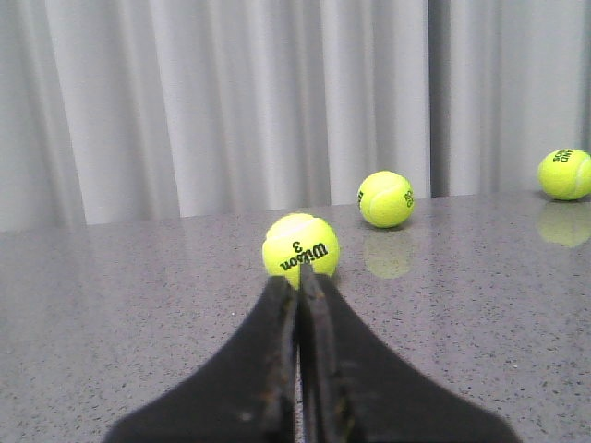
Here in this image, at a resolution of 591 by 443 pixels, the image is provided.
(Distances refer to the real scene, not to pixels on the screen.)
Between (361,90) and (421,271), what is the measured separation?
317 millimetres

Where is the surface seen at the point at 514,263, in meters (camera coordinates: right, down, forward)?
(0.198, 0.057, 0.413)

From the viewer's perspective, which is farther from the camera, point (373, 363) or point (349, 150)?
point (349, 150)

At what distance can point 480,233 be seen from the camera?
493 mm

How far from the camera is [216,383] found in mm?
68

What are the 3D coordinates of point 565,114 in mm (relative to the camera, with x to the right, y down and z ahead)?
(371, -119, 630)

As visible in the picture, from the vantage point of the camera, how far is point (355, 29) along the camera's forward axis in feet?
2.026

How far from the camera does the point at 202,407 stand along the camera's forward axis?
61 millimetres

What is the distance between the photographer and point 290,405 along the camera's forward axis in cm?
7.8

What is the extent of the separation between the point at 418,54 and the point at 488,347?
1.396ft

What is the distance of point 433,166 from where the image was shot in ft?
2.207

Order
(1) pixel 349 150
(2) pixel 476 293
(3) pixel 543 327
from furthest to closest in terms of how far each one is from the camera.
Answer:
(1) pixel 349 150
(2) pixel 476 293
(3) pixel 543 327

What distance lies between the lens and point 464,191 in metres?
0.660

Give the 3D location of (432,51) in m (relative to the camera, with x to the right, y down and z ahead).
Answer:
(0.187, -0.206, 0.627)

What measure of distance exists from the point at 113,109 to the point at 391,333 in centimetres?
51.7

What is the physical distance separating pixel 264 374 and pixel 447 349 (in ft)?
0.849

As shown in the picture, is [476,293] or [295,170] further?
[295,170]

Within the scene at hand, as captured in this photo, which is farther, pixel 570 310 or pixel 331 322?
pixel 570 310

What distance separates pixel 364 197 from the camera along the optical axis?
0.533 meters

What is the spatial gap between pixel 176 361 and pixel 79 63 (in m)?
0.480

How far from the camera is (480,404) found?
24.7 centimetres

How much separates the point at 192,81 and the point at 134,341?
0.406 meters

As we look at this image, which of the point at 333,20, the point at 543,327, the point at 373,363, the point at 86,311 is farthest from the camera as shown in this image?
the point at 333,20
